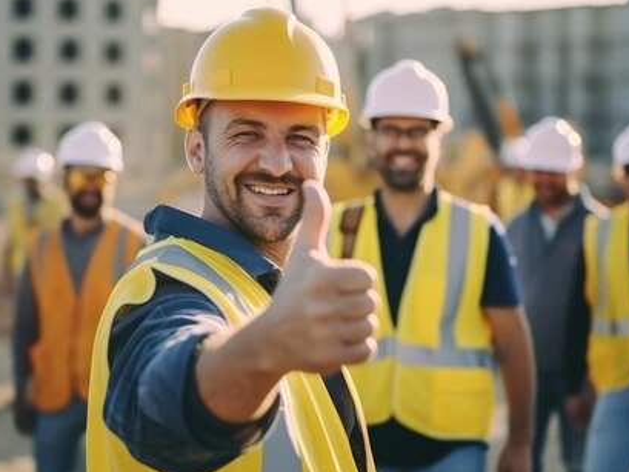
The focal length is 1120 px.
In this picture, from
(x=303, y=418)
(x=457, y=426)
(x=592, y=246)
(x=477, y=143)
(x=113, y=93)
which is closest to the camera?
(x=303, y=418)

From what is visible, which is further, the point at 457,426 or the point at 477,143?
the point at 477,143

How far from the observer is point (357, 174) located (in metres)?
21.9

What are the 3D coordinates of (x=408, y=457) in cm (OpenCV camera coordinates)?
(33, 78, 397)

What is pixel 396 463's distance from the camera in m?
3.97

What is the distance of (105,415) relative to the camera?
5.11ft

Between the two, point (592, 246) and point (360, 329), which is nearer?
point (360, 329)

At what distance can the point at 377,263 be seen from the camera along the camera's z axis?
4168 mm

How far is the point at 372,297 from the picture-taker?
132 cm

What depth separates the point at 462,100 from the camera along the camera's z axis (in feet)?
221

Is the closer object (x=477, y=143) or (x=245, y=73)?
(x=245, y=73)

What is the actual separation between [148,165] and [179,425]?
188 ft

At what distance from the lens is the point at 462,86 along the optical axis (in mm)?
67633

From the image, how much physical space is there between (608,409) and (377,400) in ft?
4.97

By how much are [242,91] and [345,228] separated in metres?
2.42

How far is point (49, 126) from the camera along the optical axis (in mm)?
56881

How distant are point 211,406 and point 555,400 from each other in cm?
515

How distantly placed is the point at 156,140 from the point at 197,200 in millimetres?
27568

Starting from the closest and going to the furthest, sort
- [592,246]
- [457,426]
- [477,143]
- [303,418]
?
[303,418]
[457,426]
[592,246]
[477,143]

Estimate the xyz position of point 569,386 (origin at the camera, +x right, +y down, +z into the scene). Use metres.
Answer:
(1.22, 0.72, 5.34)

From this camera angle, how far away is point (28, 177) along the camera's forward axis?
10034 mm

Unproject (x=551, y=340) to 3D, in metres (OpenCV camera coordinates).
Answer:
(1.33, 0.59, 6.29)

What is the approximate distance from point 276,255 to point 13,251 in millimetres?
8809
